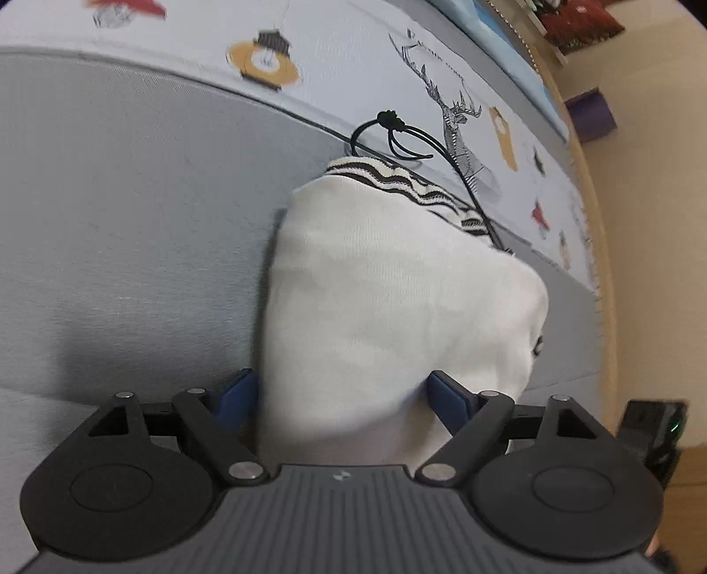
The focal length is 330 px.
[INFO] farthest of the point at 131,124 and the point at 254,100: point at 254,100
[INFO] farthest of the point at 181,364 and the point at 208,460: point at 181,364
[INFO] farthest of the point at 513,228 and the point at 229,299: point at 513,228
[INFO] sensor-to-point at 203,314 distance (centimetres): 15.7
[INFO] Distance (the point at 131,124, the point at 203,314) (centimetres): 11.8
